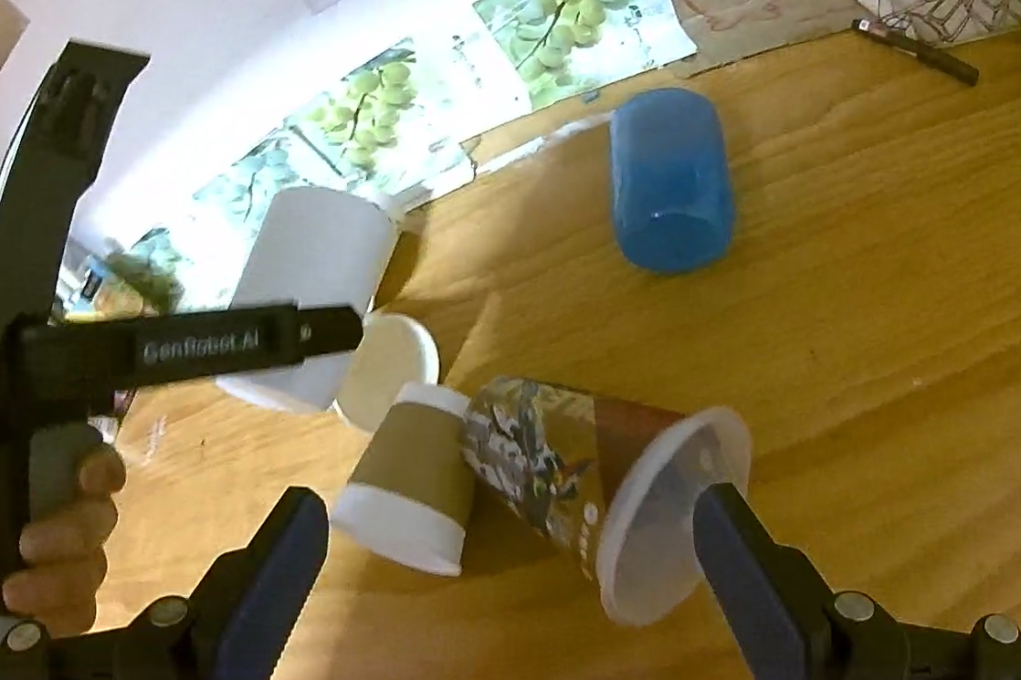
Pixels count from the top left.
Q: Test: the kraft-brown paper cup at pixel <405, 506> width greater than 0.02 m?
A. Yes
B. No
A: A
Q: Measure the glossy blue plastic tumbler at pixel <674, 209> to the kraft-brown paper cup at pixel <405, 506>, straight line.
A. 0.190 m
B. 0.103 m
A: A
